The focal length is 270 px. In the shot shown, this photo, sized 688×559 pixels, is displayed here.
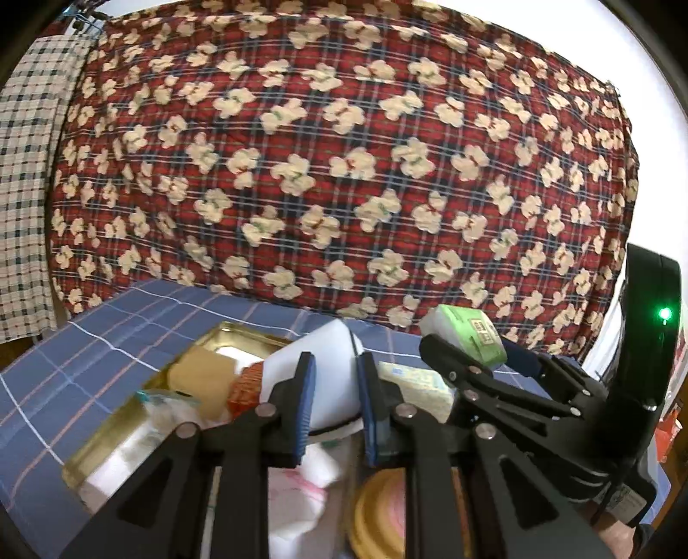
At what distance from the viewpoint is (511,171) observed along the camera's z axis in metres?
0.40

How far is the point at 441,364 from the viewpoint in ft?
0.45

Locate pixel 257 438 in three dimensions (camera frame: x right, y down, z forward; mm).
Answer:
(-22, 40, 62)

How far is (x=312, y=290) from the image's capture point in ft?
1.65

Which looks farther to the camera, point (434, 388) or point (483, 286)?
point (483, 286)

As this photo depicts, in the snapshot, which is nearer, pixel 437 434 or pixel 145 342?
pixel 437 434

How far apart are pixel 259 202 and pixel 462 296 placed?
441 mm

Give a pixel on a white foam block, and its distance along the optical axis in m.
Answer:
[327, 387], 0.116 m

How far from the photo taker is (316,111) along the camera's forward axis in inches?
14.81

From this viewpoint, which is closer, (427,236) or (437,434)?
(437,434)

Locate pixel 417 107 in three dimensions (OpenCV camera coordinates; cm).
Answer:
(14.6, -33.8, 37.1)

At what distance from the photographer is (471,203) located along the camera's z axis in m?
0.43

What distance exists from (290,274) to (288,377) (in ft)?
1.22

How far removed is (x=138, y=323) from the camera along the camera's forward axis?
1.121ft

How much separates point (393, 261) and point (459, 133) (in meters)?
0.28

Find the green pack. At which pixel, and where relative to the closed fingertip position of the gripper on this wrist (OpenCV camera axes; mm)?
[467,333], offset (79, -11, 14)

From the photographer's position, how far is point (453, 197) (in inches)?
16.68

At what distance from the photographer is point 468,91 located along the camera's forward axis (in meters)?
0.35

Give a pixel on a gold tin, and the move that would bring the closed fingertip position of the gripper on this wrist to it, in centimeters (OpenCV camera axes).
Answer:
(241, 333), offset (-12.6, 1.8, 20.0)

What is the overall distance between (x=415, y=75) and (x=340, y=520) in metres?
0.64
